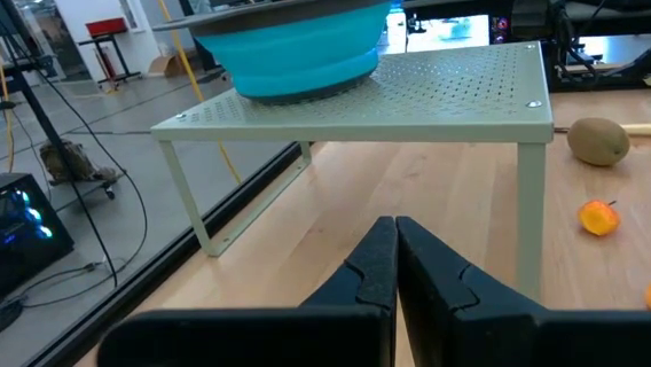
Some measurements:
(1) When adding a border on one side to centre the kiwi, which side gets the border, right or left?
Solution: right
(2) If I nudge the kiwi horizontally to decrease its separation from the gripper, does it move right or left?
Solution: left
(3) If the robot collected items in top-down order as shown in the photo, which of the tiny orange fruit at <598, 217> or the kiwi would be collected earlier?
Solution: the kiwi
